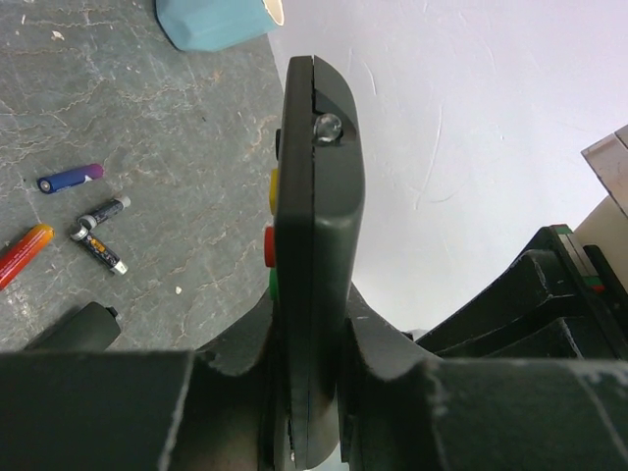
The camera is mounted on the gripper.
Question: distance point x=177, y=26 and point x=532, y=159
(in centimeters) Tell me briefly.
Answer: Looks like 62.2 cm.

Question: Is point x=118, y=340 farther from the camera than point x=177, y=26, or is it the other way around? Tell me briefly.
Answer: The farther one is point x=177, y=26.

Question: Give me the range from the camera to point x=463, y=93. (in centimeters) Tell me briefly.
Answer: Roughly 70.0 cm.

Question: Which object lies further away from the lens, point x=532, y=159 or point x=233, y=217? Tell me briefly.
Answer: I'd go with point x=532, y=159.

